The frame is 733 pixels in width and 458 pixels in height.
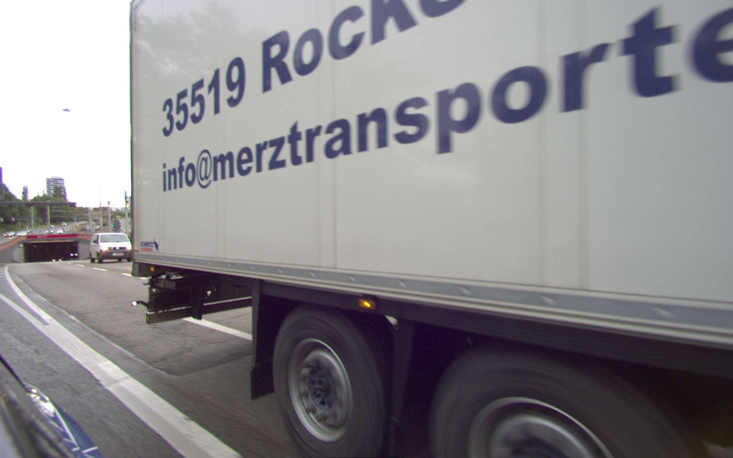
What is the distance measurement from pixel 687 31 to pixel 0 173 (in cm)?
5020

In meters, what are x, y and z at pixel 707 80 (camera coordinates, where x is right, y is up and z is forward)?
(0.98, 0.41, 1.08)

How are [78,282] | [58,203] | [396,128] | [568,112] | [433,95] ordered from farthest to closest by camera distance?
[58,203]
[78,282]
[396,128]
[433,95]
[568,112]

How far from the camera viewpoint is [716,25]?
3.45 ft

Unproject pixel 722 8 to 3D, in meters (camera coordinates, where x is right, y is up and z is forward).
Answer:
(1.00, 0.59, 1.05)

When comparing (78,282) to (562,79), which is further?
(78,282)

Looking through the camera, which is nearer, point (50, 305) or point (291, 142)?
point (291, 142)

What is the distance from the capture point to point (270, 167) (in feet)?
8.43

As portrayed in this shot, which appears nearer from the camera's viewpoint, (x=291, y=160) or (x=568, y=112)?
(x=568, y=112)

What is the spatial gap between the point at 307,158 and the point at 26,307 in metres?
8.60

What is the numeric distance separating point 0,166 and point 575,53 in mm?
49881

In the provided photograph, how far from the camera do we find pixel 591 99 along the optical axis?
1275mm

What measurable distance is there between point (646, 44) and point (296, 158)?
1519 mm

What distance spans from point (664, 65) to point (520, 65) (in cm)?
45

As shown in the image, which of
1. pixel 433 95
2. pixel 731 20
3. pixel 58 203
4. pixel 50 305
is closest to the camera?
pixel 731 20

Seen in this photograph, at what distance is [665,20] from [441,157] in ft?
2.52

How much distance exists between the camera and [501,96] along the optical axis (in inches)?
52.8

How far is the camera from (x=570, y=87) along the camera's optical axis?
1.27 metres

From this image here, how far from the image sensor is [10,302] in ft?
27.8

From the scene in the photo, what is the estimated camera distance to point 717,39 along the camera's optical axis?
3.49 ft

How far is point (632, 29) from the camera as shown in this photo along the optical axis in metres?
1.18

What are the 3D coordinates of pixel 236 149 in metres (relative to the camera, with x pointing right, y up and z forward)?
(-0.86, 0.53, 2.64)

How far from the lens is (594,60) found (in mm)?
1261
